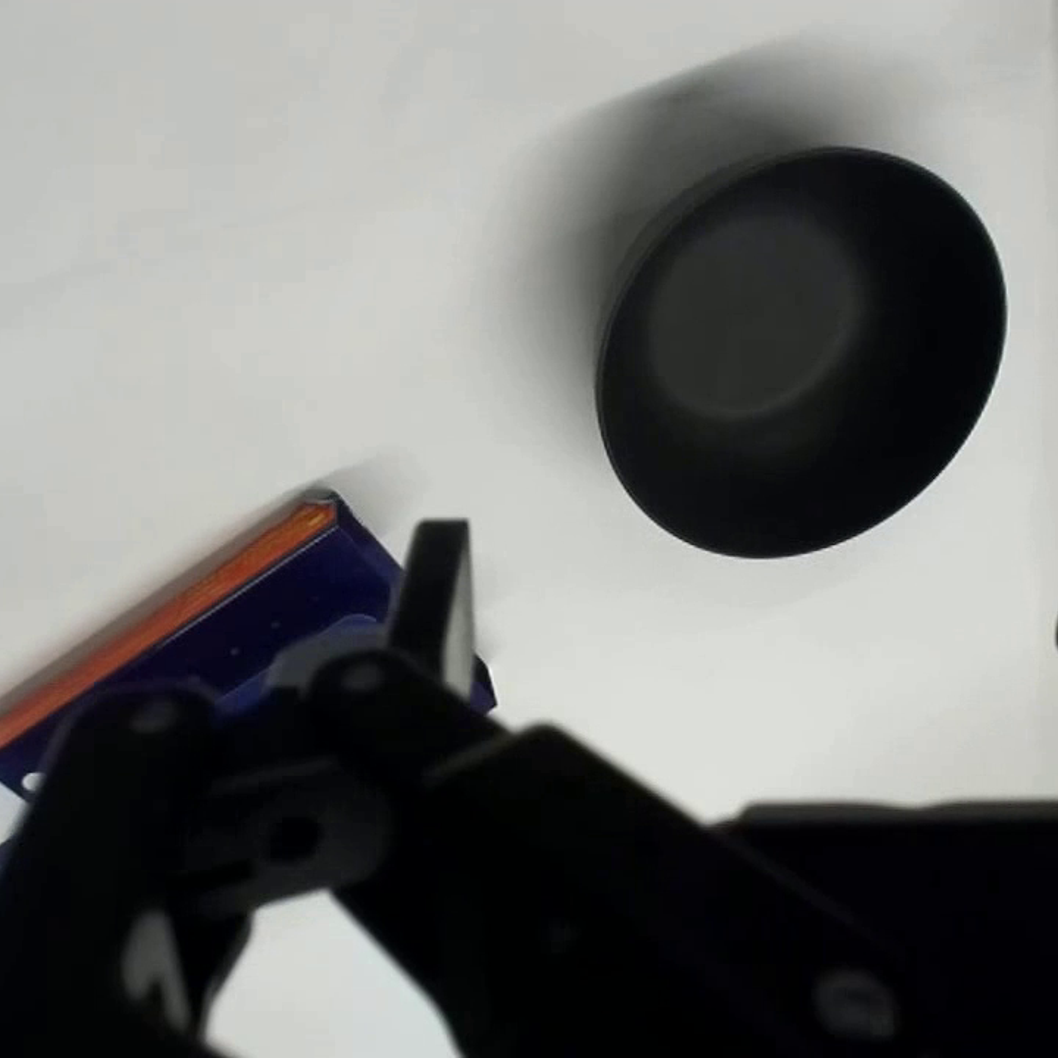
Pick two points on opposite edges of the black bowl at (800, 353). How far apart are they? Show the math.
Actual span ≈ 15.8 cm
Edge pixels: (746, 166), (856, 536)
Apparent span = √((856 − 746)² + (536 − 166)²) = 386 px
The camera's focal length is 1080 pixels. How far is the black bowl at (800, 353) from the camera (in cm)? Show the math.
Distance from the camera = focal length × actual span ÷ apparent span = 1080 × 15.8 ÷ 386 = 44.2 cm
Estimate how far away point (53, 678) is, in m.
0.461
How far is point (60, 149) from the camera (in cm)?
37.5
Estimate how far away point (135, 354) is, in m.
0.410
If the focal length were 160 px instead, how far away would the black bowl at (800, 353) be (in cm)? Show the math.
Distance from the camera = focal length × actual span ÷ apparent span = 160 × 15.8 ÷ 386 = 6.5 cm
